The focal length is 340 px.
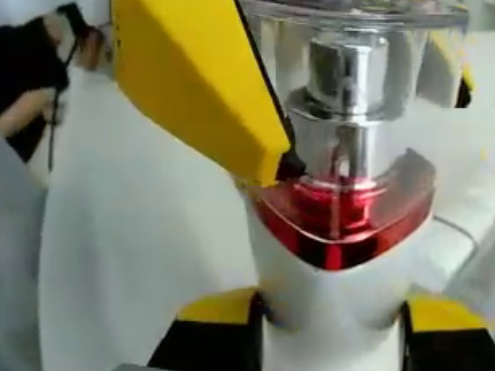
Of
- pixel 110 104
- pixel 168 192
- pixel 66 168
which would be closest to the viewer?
pixel 168 192

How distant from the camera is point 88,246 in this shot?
0.240 m

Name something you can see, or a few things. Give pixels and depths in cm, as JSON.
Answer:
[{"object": "red-and-white bottle", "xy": [342, 218], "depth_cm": 6.5}]

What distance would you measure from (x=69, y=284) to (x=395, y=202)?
0.740 ft

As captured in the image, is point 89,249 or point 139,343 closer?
point 139,343

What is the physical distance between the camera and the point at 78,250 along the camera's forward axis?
0.775 feet

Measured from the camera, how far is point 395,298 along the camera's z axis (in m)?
0.084

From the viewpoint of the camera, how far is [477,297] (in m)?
0.143

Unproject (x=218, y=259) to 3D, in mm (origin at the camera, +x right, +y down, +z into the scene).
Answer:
(-21, 49, 226)

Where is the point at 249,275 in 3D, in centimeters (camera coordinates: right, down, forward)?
(-0.1, 5.7, 21.2)

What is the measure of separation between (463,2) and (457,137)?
2449 millimetres

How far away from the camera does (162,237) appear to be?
9.60 inches

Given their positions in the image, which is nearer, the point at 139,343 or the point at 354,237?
the point at 354,237

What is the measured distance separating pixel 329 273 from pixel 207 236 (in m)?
0.176

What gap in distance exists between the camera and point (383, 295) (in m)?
0.080

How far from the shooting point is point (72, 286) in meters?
0.210

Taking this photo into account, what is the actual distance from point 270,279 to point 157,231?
0.575 feet

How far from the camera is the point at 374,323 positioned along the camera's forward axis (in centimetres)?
8.7
